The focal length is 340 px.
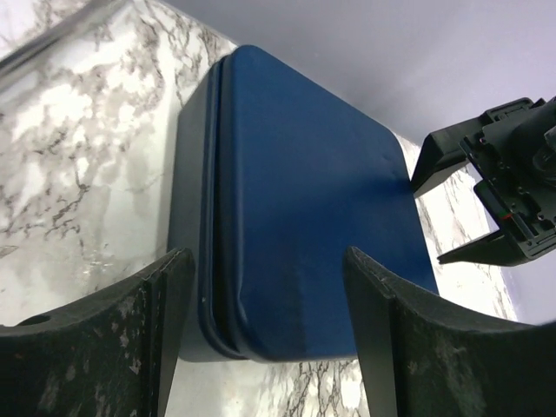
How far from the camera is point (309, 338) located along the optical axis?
0.524 feet

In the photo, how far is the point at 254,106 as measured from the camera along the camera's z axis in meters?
0.198

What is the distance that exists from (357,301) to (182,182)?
13.7cm

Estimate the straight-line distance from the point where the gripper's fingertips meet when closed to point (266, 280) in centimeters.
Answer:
1.5

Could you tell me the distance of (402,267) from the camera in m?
0.236

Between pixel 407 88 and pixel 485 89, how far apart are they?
4.41 inches

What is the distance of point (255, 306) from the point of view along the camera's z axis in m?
0.148

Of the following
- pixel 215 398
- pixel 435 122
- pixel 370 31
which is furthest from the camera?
pixel 435 122

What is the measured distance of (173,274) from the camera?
0.387ft

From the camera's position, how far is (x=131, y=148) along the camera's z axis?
0.218 m

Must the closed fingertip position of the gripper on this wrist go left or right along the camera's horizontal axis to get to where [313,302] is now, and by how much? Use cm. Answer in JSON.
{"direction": "right", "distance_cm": 2.2}

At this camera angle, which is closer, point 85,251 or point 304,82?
point 85,251

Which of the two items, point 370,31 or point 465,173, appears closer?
point 370,31

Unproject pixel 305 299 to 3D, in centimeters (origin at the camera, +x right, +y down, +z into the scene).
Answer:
(1.2, 4.4, 16.8)

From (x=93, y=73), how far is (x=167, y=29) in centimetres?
8.2

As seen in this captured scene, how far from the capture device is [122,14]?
0.250 metres

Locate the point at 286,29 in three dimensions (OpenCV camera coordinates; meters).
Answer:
(0.006, -0.189, 0.352)

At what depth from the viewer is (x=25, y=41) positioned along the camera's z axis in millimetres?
201

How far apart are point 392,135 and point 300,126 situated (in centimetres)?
12.5

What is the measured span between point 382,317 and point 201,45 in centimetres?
27.7

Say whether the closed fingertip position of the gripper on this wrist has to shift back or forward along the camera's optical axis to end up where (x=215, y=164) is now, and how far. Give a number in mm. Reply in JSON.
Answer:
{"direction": "forward", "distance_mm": 34}

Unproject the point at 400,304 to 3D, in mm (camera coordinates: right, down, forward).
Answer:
(29, 23, 82)

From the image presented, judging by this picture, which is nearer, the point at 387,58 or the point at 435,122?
the point at 387,58

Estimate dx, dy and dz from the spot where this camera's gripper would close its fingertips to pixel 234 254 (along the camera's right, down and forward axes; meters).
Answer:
(-0.015, 0.000, 0.004)

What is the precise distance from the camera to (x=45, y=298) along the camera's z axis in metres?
0.164

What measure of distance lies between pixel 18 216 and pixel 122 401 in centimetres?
13.4

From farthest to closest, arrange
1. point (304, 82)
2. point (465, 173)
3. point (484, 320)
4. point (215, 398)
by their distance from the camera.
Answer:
point (465, 173)
point (304, 82)
point (215, 398)
point (484, 320)
